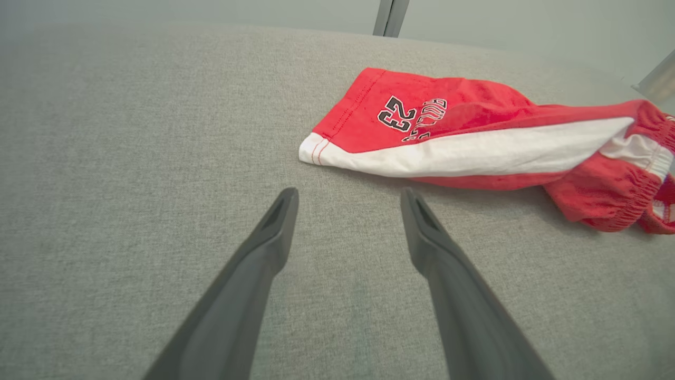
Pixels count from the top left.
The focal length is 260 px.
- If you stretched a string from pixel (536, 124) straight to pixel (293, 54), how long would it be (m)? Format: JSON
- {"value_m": 0.254}
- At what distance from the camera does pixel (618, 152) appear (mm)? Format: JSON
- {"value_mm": 183}
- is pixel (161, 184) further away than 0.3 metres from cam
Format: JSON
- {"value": false}
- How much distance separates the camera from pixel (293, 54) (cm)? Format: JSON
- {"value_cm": 30.3}
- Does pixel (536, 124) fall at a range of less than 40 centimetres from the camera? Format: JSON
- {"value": true}
